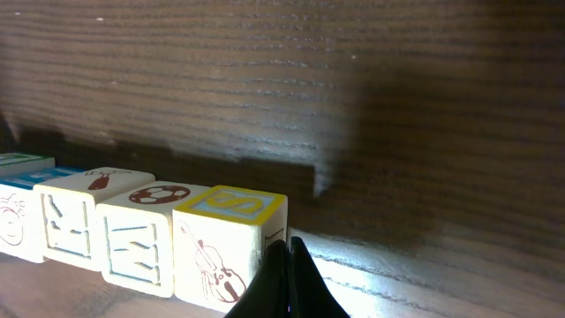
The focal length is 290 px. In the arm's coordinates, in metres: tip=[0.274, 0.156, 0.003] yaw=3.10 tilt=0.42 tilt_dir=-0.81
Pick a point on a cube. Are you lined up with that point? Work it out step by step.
Cube: at (228, 223)
Spot straight below the gripper: (291, 243)
Error right in the picture: about -0.010 m
Error up in the picture: about 0.019 m
Picture right, in the arm's axes = (cos(yaw), sin(yaw)) = (cos(3.10), sin(3.10)) = (-0.999, 0.042)
Picture up, in the arm's axes = (-sin(yaw), cos(yaw)) = (-0.042, -0.999)
Move = error right * picture right + error up * picture up = -0.010 * (-0.999, 0.042) + 0.019 * (-0.042, -0.999) = (0.009, -0.019) m
Target = tip + move = (0.274, 0.156) + (0.009, -0.019) = (0.283, 0.137) m
Length of the move = sqrt(0.009^2 + (-0.019)^2) = 0.021 m
Lined up (within 0.02 m)? 0.021 >= 0.02, so no
